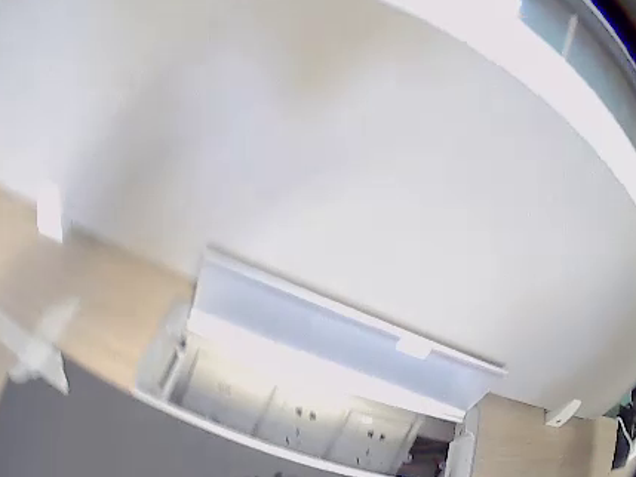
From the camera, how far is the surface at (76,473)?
22.9 cm
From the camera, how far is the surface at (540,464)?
36.2 cm
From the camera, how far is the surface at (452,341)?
35.9 cm
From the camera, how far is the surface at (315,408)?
44.0 cm
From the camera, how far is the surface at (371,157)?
26.1 cm
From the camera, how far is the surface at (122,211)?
34.8 cm
